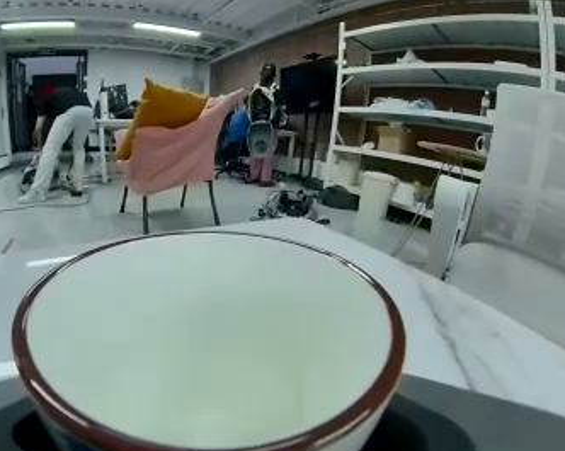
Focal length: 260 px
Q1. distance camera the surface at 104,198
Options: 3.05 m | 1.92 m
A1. 1.92 m

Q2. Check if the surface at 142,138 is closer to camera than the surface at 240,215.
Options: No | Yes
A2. Yes

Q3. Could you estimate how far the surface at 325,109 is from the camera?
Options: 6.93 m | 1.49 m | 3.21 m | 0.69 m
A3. 3.21 m

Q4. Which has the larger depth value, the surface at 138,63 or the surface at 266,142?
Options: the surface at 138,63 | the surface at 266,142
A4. the surface at 138,63

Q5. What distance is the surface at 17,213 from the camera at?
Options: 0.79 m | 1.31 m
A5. 1.31 m

